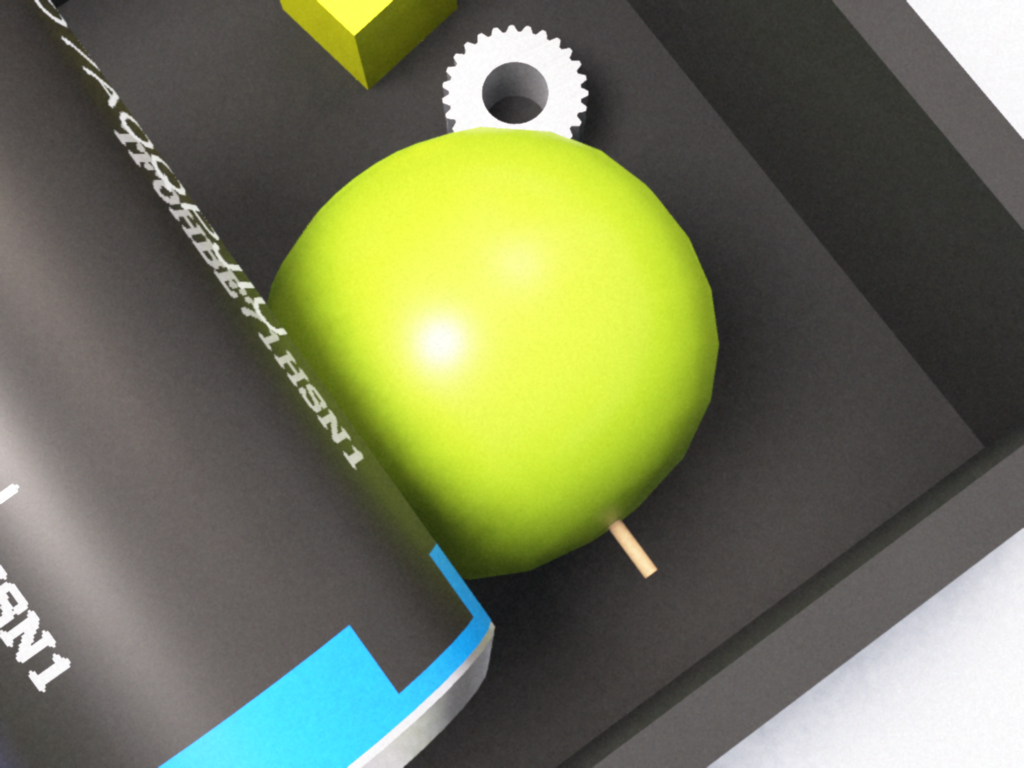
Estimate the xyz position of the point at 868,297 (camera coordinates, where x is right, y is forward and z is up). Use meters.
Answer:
(0.069, 0.291, 0.017)

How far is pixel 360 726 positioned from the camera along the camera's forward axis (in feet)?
0.579

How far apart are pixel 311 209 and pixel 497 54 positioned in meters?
0.048

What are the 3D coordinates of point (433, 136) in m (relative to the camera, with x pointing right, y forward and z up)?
(-0.016, 0.300, 0.050)

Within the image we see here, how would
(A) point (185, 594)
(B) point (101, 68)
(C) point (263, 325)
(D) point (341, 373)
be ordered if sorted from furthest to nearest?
(B) point (101, 68) > (D) point (341, 373) > (C) point (263, 325) > (A) point (185, 594)

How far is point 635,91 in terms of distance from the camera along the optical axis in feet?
0.991

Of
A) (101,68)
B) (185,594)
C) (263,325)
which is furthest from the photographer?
(101,68)

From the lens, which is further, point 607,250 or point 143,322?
point 607,250

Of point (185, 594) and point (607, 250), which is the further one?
point (607, 250)

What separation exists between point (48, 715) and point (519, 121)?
16.6cm

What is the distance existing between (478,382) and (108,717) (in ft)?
0.231

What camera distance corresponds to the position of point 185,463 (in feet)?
0.579

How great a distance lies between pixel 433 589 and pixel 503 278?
0.157 feet

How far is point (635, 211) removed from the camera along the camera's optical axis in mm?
230

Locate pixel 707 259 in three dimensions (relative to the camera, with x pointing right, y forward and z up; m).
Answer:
(0.038, 0.294, 0.024)

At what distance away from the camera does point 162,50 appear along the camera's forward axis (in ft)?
1.001

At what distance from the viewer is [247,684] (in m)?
0.173

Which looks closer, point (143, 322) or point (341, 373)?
point (143, 322)

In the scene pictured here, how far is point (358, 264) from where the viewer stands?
0.725ft

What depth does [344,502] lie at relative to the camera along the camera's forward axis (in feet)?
0.617

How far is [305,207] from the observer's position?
0.976 feet

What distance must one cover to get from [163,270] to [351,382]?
4.2 cm
